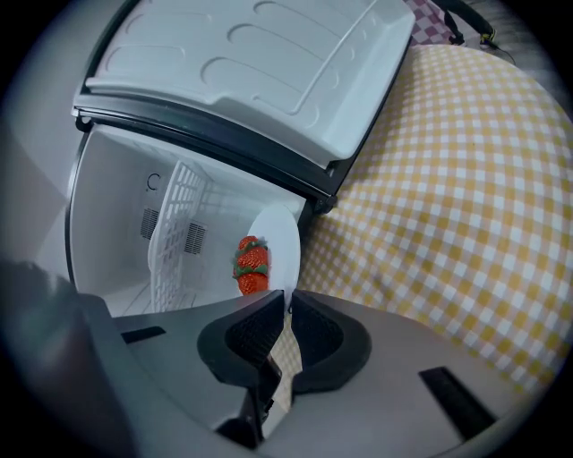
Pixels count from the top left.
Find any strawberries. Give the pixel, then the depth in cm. 250,267, 14.7 cm
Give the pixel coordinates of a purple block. no purple block in view
